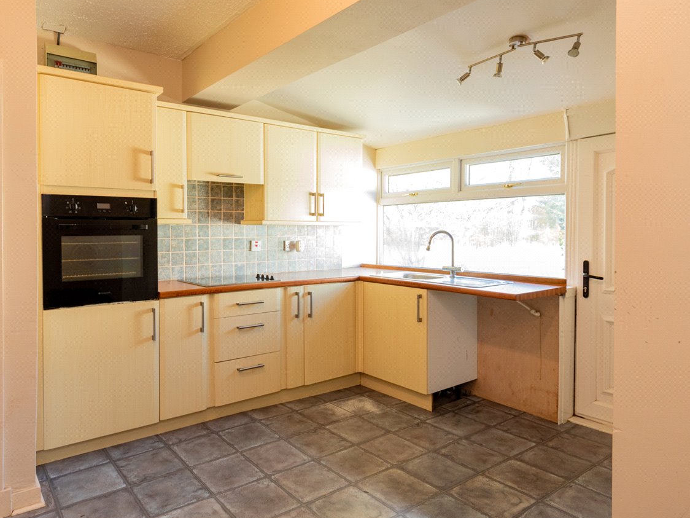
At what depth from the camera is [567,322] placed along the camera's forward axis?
3256mm

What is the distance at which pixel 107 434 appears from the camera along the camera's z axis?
8.36 ft

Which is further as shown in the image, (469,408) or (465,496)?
(469,408)

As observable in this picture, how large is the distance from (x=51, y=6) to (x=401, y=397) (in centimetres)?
332

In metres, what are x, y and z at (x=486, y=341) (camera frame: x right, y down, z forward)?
(1.04, 0.61, 3.66)

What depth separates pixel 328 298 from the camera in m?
3.53

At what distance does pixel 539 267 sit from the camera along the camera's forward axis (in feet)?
11.5

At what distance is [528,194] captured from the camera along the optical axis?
3.50 meters

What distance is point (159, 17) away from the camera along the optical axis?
260cm

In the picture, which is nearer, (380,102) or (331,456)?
(331,456)

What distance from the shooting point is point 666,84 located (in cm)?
107

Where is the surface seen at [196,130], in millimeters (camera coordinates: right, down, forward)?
(-1001, -860, 3041)

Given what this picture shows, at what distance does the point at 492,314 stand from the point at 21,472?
3036mm

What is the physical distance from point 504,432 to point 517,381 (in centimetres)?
53

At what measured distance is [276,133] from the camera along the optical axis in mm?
3469

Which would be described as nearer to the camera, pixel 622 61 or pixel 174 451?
pixel 622 61

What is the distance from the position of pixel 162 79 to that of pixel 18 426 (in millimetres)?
2369

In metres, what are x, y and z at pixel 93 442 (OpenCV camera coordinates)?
(-1.41, 1.02, 2.53)

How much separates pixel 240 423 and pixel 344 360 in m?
0.98

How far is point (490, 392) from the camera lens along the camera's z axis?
3624 millimetres

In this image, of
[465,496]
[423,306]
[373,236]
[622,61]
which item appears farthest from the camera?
[373,236]

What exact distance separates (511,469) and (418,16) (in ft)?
7.40

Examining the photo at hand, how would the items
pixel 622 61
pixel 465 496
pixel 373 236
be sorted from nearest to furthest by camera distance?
pixel 622 61 → pixel 465 496 → pixel 373 236
